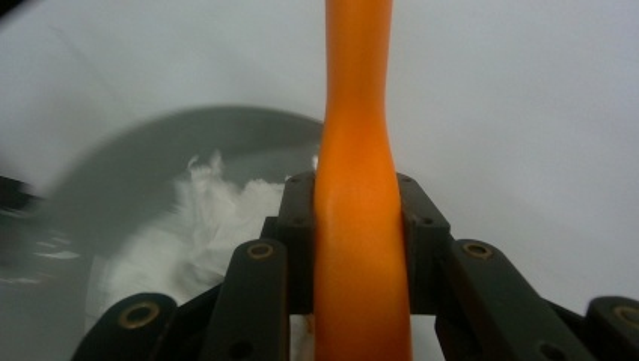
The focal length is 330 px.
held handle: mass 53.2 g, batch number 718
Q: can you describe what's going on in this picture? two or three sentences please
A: a black gripper is holding a long, smooth orange handle that runs up and out of the top of the frame. behind it on the left is a blurry grey rounded container with some crumpled white material in it. the background is a plain pale surface.
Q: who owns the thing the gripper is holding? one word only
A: unknown
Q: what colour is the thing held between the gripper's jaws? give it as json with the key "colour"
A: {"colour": "orange"}
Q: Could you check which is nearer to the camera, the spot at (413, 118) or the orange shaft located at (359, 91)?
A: the orange shaft located at (359, 91)
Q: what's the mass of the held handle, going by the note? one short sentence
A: the held handle's mass is 53.2 g.
